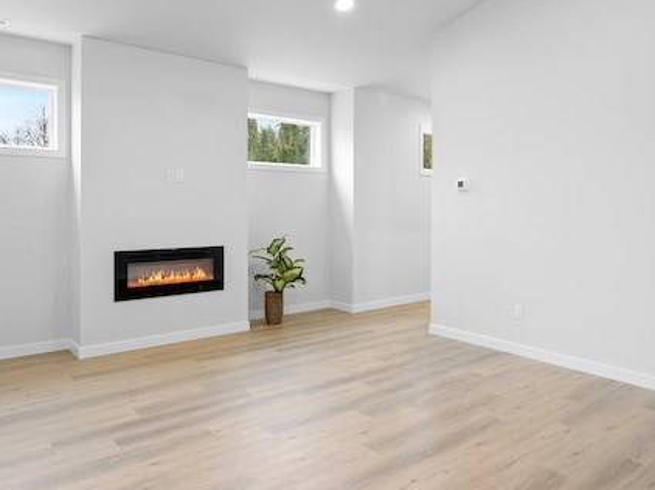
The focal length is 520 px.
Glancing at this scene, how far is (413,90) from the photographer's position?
680cm

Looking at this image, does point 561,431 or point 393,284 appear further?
point 393,284

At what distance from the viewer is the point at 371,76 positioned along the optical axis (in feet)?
19.9

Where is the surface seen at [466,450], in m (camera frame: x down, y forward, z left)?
(1.11, 2.96, -0.76)

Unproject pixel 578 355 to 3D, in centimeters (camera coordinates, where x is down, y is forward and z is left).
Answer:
(89, 436, -203)

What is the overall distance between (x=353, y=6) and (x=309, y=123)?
7.21 feet

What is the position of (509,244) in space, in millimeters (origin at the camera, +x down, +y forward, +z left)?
(-17, 4725, -1634)

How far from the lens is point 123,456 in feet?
9.43

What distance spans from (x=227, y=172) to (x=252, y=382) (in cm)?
233

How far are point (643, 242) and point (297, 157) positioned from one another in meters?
3.95

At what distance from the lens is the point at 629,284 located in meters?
4.01

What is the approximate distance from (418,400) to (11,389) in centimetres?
292

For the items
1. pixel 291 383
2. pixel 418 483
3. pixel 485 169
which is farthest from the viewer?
pixel 485 169

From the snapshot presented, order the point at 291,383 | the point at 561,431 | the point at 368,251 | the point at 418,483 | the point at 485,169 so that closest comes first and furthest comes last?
the point at 418,483 → the point at 561,431 → the point at 291,383 → the point at 485,169 → the point at 368,251

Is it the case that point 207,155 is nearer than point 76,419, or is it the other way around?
point 76,419

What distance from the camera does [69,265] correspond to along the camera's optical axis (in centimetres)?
489

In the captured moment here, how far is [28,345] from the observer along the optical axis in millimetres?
4736

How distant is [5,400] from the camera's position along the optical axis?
3.66 m

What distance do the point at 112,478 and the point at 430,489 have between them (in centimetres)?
154

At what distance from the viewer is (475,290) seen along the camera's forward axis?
504 centimetres

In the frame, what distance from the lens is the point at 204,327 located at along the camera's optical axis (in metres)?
5.38

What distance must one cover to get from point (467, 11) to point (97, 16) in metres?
3.35

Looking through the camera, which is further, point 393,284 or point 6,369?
point 393,284
